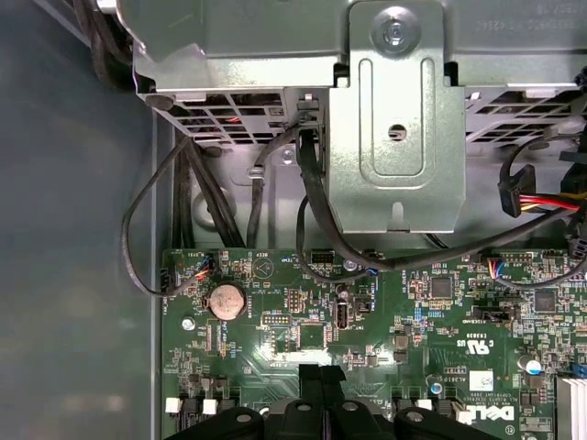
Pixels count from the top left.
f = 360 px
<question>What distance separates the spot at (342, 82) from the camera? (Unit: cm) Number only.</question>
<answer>13.2</answer>
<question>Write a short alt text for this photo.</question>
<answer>A black gripper reaches over a green circuit board and cables inside an open metal computer chassis.</answer>
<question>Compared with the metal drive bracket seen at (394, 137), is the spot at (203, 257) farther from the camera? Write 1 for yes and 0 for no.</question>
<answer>1</answer>
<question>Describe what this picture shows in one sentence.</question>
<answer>Looking down into an open Dell computer or server, a green circuit board with many small components sits beside a silvery metal frame, with dark cables running between them and a black gripper at the bottom edge.</answer>
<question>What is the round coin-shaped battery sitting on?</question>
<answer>The green circuit board</answer>
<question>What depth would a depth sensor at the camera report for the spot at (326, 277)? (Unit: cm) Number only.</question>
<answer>20.9</answer>
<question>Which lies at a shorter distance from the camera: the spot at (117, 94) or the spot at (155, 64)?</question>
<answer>spot at (155, 64)</answer>
